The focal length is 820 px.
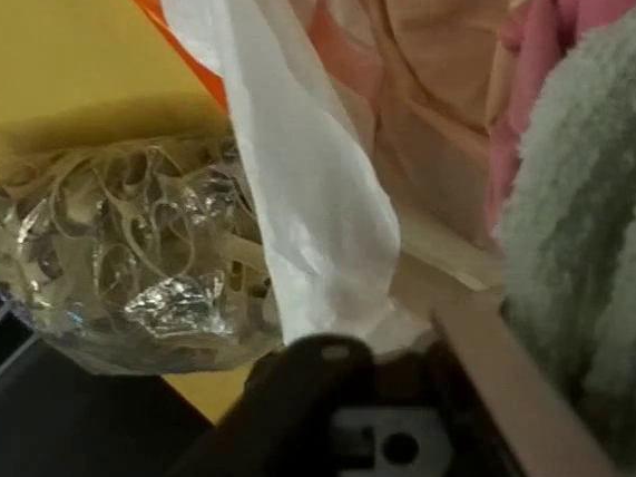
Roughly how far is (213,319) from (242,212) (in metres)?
0.059

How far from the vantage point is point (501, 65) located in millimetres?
272

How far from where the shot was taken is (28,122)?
1.727ft

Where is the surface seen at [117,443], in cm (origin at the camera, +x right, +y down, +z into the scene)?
(-18.3, 19.0, 80.8)

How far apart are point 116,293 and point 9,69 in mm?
149

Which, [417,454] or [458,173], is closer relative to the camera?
[417,454]

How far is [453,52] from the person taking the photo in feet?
0.923

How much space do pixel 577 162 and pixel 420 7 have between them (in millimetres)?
167

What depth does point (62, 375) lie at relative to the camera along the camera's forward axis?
764 millimetres

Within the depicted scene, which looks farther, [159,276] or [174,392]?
[174,392]

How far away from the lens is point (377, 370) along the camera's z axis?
12.5 centimetres

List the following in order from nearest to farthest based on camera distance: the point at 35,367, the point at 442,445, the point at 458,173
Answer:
the point at 442,445 < the point at 458,173 < the point at 35,367

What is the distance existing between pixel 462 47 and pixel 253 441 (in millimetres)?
206

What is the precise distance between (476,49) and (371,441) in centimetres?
19.3

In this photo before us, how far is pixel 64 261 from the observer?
471 millimetres

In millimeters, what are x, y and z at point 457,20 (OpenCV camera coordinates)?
(48, -75, 273)

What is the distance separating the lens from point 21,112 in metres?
0.521

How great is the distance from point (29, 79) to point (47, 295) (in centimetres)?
12.4

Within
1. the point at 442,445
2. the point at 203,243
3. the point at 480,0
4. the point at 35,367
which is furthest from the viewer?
the point at 35,367

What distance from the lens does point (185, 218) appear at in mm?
422

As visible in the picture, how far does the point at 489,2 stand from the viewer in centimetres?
26.2

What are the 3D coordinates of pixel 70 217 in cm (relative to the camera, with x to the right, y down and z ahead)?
(-12.9, -1.2, 45.8)

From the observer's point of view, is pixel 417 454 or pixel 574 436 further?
pixel 417 454
